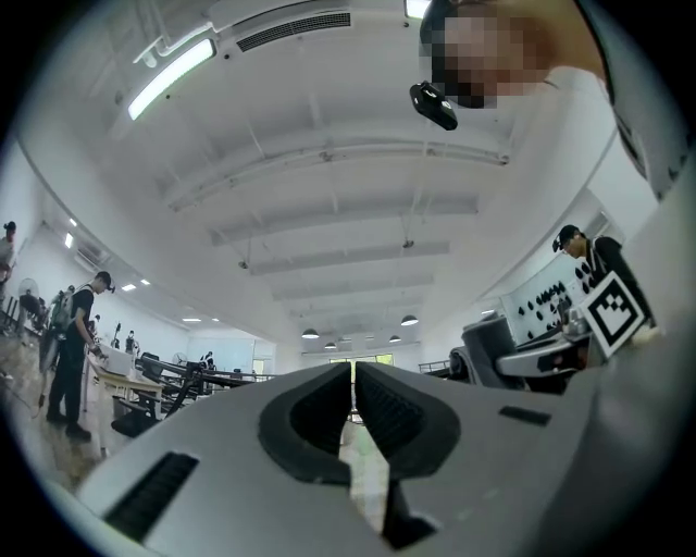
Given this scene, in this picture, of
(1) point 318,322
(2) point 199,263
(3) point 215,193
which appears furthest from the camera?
(1) point 318,322

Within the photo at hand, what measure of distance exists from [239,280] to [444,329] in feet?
22.392

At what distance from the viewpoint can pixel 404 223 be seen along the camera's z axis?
122.22 inches

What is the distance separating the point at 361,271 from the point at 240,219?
10.448ft

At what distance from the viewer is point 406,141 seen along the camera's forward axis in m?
1.628

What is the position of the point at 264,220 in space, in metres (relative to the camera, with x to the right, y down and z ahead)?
(-1.578, -1.074, 2.792)

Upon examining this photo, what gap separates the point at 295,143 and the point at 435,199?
8.084 ft

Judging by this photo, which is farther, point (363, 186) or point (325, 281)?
point (325, 281)

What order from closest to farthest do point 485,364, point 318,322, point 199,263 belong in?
point 485,364, point 199,263, point 318,322

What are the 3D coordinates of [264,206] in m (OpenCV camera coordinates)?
(-1.457, -1.237, 2.531)

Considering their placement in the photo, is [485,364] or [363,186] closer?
[485,364]

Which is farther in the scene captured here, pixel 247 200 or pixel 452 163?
pixel 247 200

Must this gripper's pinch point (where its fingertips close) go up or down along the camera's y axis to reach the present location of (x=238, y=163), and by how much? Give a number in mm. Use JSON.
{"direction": "up", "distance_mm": 1591}

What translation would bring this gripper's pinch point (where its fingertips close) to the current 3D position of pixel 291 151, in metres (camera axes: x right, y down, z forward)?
(-0.716, -1.620, 1.578)

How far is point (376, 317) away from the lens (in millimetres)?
6677

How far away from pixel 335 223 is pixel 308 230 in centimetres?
58.8

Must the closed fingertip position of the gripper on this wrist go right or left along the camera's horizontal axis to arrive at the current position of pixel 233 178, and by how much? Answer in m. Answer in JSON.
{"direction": "left", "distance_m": 1.681}

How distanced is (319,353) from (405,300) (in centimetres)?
454.2

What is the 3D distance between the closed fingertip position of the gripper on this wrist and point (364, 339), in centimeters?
766.5

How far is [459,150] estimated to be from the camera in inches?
65.07

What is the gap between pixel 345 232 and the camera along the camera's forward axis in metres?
3.323

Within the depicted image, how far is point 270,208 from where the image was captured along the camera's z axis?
2.592 metres

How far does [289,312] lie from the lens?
20.537 ft

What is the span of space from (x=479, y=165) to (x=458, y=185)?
49.0 cm

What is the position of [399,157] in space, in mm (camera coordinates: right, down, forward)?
(665, -1581, 1821)

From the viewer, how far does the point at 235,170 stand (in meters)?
1.760

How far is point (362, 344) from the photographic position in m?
7.139
